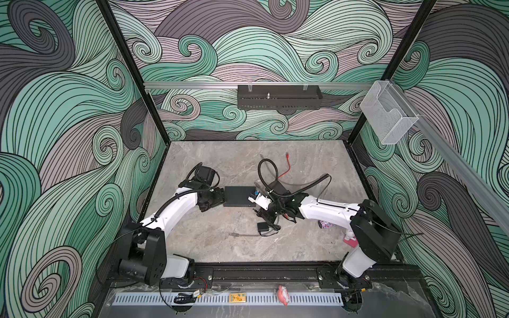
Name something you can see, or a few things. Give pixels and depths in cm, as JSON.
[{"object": "white slotted cable duct", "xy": [121, 298], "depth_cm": 70.7}, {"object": "pink toy on duct", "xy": [283, 295], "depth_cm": 66.8}]
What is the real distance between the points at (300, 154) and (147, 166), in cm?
88.5
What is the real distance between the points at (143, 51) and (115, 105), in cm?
28.0
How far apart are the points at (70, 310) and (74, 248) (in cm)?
18.7
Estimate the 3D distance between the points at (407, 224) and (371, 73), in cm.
72.9
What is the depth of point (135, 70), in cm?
90.9
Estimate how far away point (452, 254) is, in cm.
64.9
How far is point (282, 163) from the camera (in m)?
1.137
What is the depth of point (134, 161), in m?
0.939
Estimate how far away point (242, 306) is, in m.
0.693
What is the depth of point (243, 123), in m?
1.200
